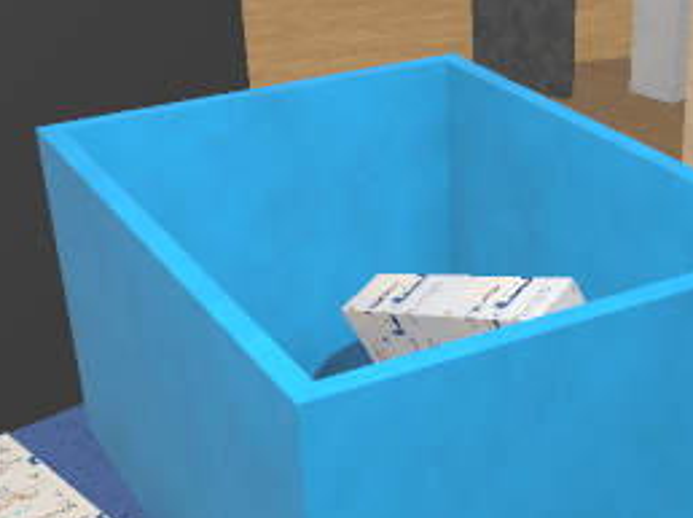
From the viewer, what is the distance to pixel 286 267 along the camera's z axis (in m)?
0.98

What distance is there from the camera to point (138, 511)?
2.866 ft

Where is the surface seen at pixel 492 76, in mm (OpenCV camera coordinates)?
(101, -125, 938)

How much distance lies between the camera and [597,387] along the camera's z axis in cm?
62.0

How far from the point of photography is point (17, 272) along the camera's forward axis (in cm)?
132.7

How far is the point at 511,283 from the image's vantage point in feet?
2.53

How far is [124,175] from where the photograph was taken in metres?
0.90

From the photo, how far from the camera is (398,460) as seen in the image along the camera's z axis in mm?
583

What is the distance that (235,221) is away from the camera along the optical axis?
94.9cm

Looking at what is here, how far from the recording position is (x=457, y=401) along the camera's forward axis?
585 mm
